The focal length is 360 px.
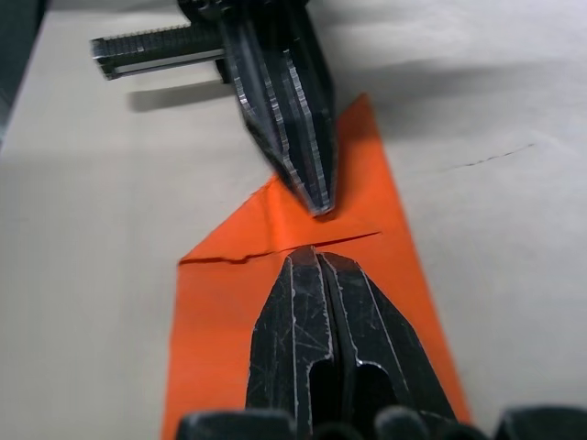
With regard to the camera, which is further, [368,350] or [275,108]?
[275,108]

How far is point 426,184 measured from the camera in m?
0.122

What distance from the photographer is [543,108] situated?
0.459 ft

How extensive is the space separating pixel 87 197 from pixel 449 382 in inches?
4.82

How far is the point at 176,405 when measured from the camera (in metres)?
0.087

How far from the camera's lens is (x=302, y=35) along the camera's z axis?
0.389 ft

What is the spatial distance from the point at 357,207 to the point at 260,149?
4.1 cm

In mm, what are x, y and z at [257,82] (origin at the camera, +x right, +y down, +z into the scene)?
(-12, -43, 113)

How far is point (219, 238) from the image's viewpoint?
112 millimetres

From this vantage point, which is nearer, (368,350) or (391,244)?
(368,350)

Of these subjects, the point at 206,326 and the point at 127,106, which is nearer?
the point at 206,326

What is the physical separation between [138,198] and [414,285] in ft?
0.302

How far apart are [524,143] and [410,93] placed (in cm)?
4.6

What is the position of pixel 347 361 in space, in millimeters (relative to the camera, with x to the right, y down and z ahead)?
(9, 25, 61)

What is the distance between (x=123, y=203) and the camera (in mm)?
118

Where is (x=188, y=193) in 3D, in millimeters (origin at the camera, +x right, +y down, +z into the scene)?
(-36, -8, 121)

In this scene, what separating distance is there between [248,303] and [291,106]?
6.1cm

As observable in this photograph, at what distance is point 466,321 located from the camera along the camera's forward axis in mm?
99

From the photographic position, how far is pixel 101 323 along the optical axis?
98 mm

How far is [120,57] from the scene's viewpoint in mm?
126

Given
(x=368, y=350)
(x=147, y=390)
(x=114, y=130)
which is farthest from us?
(x=114, y=130)

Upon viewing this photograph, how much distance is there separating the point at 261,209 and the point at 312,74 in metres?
0.046

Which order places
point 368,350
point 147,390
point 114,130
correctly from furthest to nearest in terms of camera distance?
point 114,130
point 147,390
point 368,350
